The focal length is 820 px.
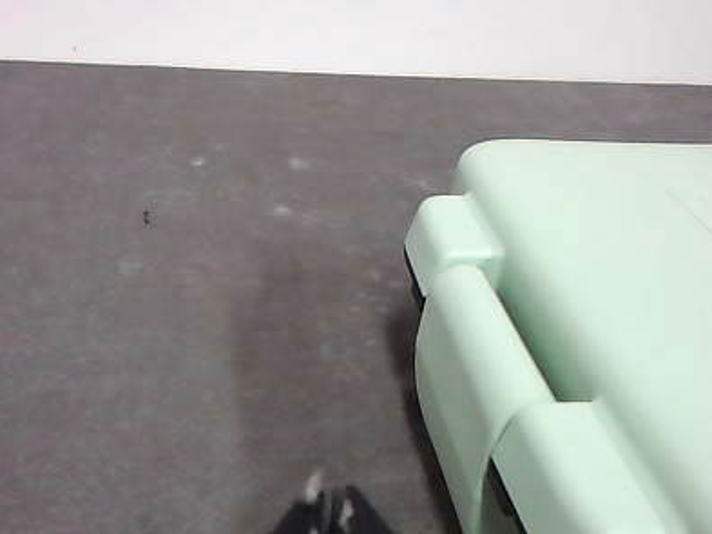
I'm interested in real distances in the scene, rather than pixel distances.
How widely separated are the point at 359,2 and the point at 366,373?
1.413 ft

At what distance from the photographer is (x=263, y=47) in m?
0.694

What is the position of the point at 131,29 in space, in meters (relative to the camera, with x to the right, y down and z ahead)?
(-0.179, -0.189, 0.666)

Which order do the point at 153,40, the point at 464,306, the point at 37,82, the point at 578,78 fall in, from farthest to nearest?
1. the point at 578,78
2. the point at 153,40
3. the point at 37,82
4. the point at 464,306

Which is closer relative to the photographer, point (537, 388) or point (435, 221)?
point (537, 388)

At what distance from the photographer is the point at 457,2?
0.702 metres

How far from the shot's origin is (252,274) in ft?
1.336

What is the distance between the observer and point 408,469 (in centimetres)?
29.6

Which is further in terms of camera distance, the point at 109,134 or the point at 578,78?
the point at 578,78

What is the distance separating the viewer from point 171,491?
27.6cm

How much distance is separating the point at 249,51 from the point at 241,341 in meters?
0.398

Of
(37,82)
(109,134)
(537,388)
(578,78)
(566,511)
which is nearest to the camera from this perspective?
(566,511)

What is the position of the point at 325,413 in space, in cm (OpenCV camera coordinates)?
(-1.2, 5.8, 32.0)

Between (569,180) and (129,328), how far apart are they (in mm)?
194

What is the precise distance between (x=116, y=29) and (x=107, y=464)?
1.544 feet

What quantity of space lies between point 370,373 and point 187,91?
0.372m

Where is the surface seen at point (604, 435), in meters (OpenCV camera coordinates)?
(0.061, 0.042, 0.203)

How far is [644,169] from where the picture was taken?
335mm

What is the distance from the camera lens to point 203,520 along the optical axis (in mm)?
266

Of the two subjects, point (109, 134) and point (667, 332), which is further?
point (109, 134)

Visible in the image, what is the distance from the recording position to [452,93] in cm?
69.3

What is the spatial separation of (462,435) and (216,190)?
0.285 meters

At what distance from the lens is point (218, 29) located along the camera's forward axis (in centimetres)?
67.9
